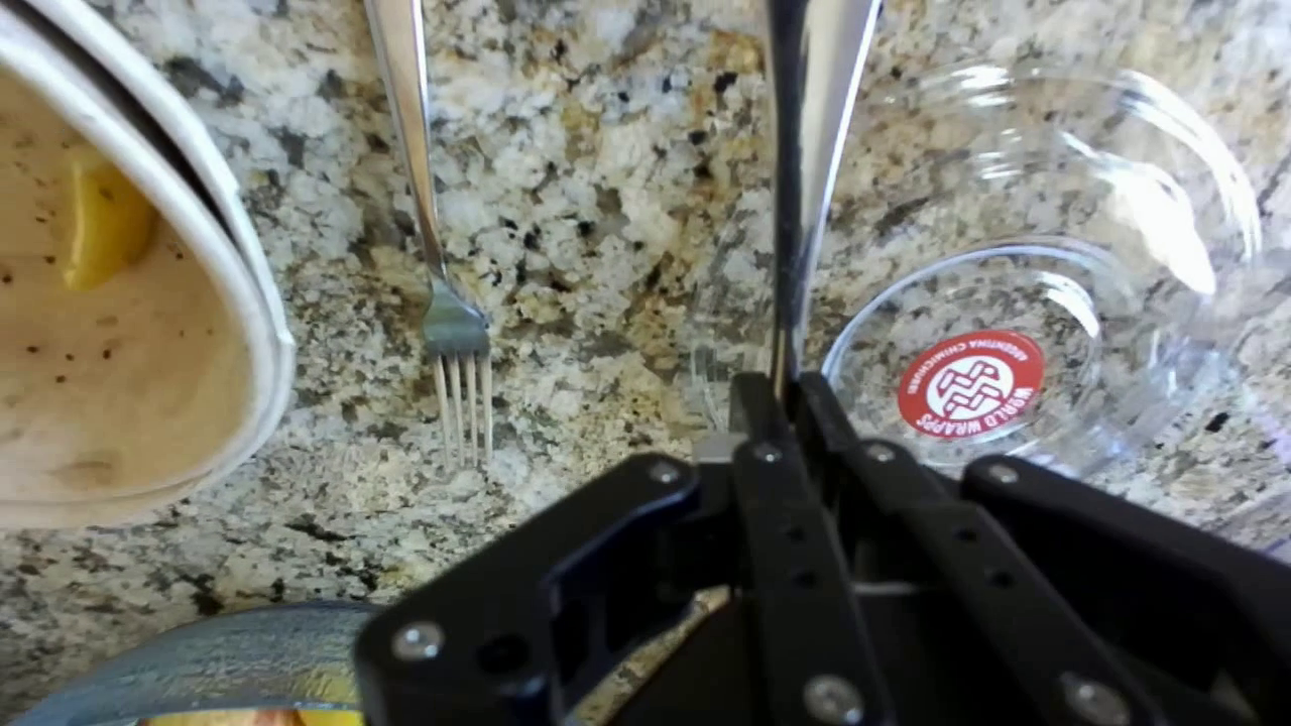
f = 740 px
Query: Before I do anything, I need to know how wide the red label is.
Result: 5.3 cm
